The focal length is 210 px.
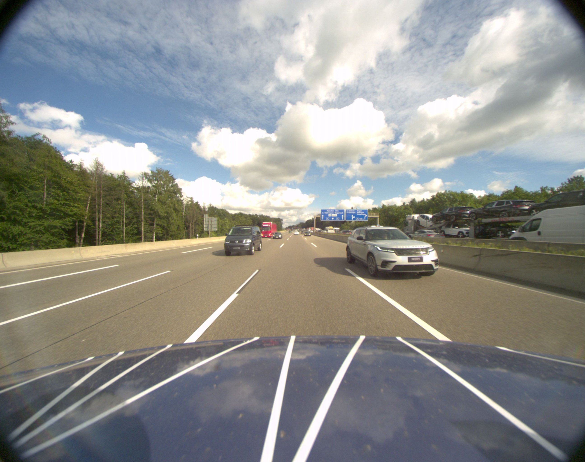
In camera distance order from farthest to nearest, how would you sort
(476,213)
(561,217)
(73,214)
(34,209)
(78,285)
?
(73,214) > (34,209) > (476,213) > (561,217) > (78,285)

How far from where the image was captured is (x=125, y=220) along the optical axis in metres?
53.9

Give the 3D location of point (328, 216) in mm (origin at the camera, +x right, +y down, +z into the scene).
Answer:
(13215, -6248, 78150)

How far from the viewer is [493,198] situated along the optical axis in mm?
68314

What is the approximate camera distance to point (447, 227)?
2331 centimetres

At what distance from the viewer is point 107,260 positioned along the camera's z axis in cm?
1373

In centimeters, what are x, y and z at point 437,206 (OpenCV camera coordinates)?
(3709, -688, 5294)

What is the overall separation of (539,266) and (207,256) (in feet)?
51.2

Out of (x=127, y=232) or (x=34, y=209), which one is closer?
(x=34, y=209)

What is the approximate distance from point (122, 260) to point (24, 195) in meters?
31.7

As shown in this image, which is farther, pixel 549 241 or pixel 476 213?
pixel 476 213

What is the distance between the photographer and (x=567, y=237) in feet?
31.8

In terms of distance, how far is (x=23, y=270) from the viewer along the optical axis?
10.2 m

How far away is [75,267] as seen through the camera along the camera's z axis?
11.0 meters

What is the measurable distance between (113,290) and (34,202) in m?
41.0

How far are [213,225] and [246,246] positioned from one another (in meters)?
29.4

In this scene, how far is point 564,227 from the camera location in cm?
984

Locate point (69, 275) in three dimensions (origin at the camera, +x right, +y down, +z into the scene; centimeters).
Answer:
(-981, 183, 899)

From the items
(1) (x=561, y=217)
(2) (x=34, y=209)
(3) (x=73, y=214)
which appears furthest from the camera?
(3) (x=73, y=214)

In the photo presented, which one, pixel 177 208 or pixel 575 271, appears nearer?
pixel 575 271

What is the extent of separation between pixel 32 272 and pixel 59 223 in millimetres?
31491

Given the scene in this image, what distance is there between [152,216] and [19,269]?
46.2 meters

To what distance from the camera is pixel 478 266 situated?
7163 millimetres
